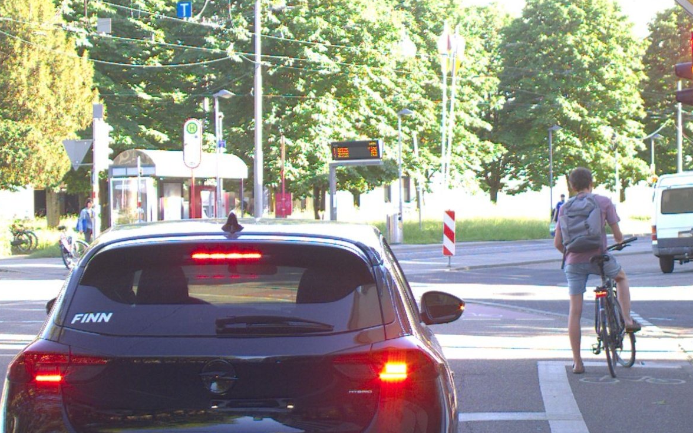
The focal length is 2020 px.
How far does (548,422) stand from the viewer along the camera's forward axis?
1402 cm

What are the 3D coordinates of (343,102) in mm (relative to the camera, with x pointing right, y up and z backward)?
(-131, 4223, -75458)

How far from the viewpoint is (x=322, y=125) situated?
76917 millimetres

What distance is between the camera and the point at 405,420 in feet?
23.0

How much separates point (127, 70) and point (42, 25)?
15032 millimetres

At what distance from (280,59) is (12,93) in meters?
13.6

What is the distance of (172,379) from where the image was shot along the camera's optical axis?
6952 millimetres

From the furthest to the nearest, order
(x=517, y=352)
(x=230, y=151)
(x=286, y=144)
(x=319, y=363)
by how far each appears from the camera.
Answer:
(x=286, y=144) → (x=230, y=151) → (x=517, y=352) → (x=319, y=363)

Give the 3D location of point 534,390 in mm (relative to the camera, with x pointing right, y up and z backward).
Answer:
(1535, -1416, -16502)

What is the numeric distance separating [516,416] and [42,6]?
5182 cm

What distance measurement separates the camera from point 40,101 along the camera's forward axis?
6295 centimetres

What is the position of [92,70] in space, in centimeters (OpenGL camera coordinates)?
(-804, 457, -6388)

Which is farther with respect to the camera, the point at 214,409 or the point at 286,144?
the point at 286,144

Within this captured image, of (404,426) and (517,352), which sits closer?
(404,426)

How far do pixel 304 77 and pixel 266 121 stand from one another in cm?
221

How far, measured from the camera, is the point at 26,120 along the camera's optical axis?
206 feet

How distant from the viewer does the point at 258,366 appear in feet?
22.6

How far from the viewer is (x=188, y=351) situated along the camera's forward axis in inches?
278

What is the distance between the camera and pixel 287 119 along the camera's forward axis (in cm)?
7564

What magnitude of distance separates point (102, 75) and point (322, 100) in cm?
1373

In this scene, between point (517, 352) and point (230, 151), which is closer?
point (517, 352)

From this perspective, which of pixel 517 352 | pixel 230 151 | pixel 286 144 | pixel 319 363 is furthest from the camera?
pixel 286 144

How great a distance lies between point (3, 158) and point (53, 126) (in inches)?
81.0
